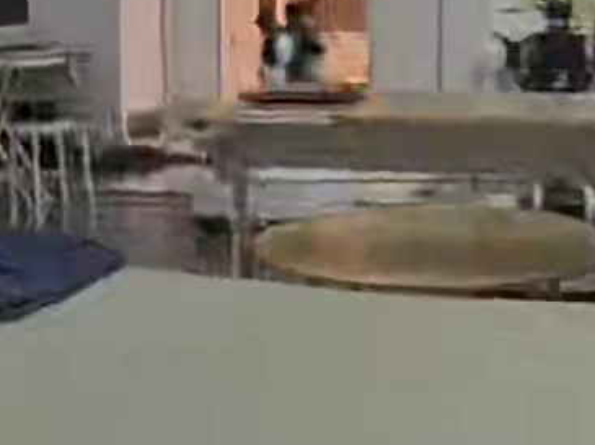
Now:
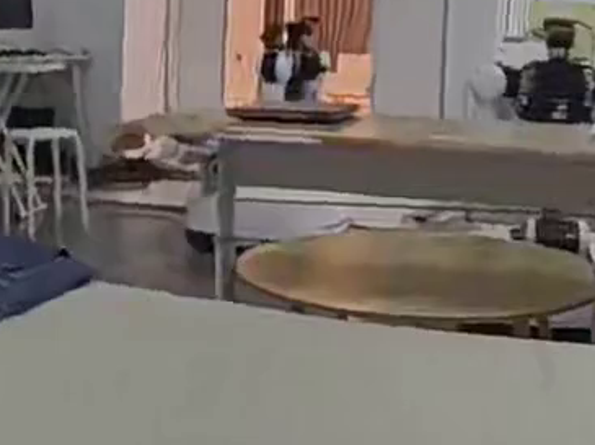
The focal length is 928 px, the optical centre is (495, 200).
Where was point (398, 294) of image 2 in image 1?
[408, 265]
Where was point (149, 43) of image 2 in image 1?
[144, 32]
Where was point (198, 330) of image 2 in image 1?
[234, 310]
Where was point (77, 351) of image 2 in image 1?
[119, 336]
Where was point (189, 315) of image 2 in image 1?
[222, 296]
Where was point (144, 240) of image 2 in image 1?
[151, 226]
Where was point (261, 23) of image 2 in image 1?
[255, 7]
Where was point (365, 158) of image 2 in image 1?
[375, 136]
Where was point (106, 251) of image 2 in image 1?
[120, 239]
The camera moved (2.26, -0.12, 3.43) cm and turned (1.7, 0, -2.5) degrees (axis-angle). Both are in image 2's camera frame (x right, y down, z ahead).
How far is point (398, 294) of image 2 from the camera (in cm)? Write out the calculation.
Match in image 1: (408, 265)
Lens distortion: small
Without the rotation = (408, 265) rotated by (-1.7, 0, 2.5) degrees = (404, 289)
Parallax in x = 404 - 398 = 6 px, too small to triangulate
Estimated depth ~ 170.0 cm
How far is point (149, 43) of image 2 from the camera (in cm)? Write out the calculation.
Match in image 1: (144, 32)
Lens distortion: too large to triangulate
Estimated depth ~ 609.0 cm
